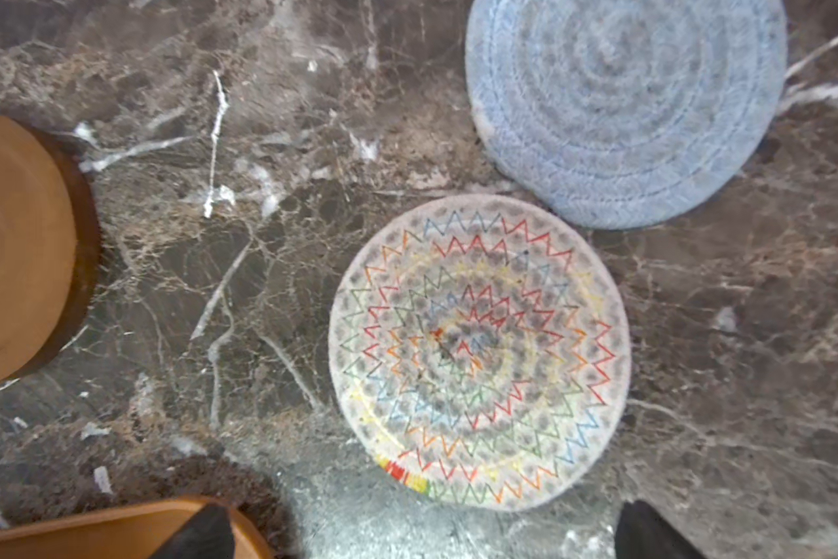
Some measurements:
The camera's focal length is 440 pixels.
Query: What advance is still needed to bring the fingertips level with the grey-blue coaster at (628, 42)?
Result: 10.5 cm
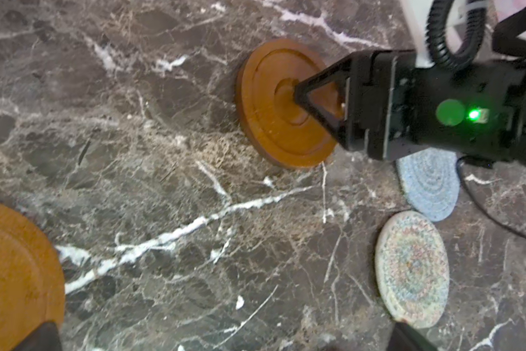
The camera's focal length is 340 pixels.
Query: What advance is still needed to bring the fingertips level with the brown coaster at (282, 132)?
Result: 19.8 cm
